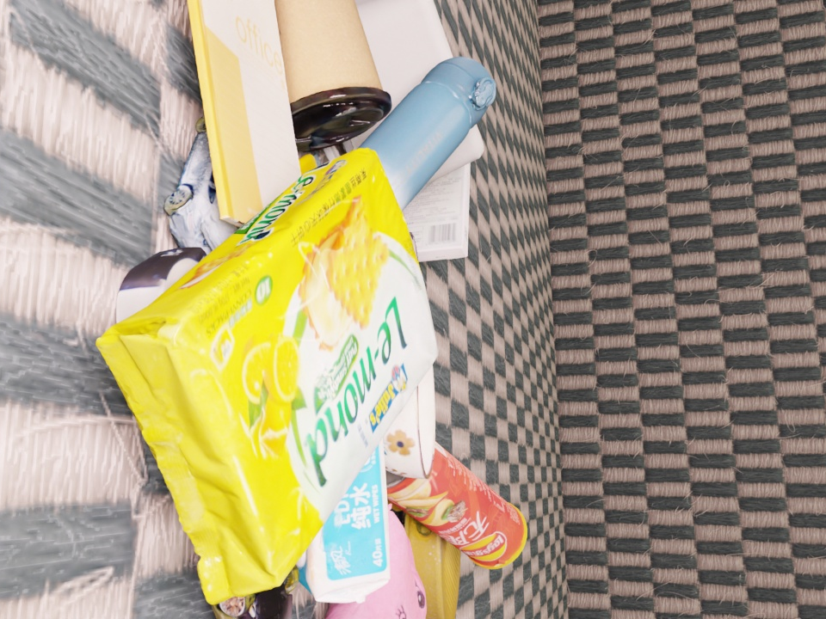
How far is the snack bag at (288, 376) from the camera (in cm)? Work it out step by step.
Edges: (371, 150), (210, 602)
Actual span across the view ≈ 27.2 cm
Span in pixels = √((371 − 210)² + (602 − 150)²) = 480 px
Focal length ≈ 790 px
Distance = focal length × actual span ÷ span in pixels = 790 × 27.2 ÷ 480 = 44.8 cm
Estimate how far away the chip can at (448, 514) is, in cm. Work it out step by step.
Edges: (404, 478), (511, 563)
Actual span across the view ≈ 12.9 cm
Span in pixels = √((511 − 404)² + (563 − 478)²) = 137 px
Distance = focal length × actual span ÷ span in pixels = 790 × 12.9 ÷ 137 = 74.4 cm
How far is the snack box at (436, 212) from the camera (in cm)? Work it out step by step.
Edges: (454, 170), (454, 259)
Actual span across the view ≈ 10.6 cm
Span in pixels = 259 − 170 = 89 px
Distance = focal length × actual span ÷ span in pixels = 790 × 10.6 ÷ 89 = 94.1 cm
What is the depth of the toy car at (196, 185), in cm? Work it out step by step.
Edges: (198, 121), (232, 233)
Actual span across the view ≈ 7.5 cm
Span in pixels = √((232 − 198)² + (233 − 121)²) = 117 px
Distance = focal length × actual span ÷ span in pixels = 790 × 7.5 ÷ 117 = 50.6 cm
